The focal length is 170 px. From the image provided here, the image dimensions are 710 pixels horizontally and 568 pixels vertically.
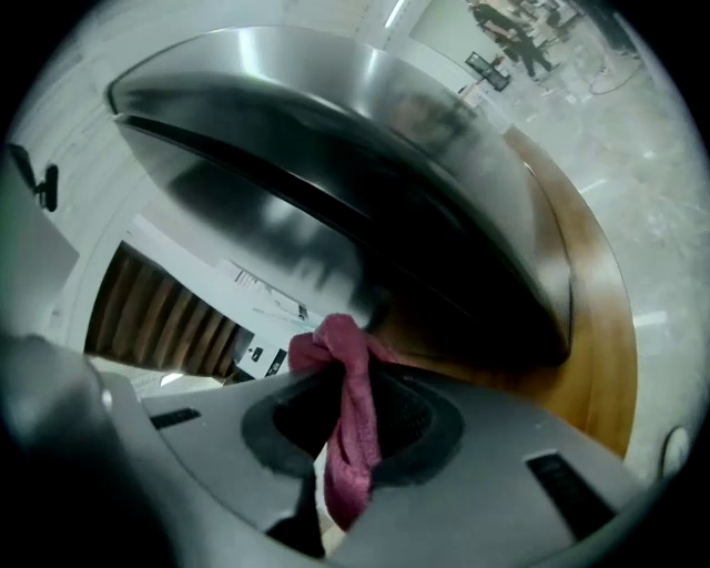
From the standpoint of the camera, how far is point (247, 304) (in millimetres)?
1128

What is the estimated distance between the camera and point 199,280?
903mm

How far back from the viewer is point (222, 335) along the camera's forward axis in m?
2.100

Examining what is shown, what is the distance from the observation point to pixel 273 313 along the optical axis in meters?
1.263

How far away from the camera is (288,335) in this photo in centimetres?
103.4

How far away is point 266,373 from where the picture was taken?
1477mm

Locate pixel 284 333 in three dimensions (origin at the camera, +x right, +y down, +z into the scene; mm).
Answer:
(-440, 353, 1034)

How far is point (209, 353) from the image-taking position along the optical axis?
6.508 ft

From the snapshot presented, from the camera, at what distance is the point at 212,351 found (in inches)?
79.21

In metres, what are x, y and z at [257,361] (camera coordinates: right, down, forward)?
(-0.958, 0.834, 1.489)

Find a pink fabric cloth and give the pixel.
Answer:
(352, 437)
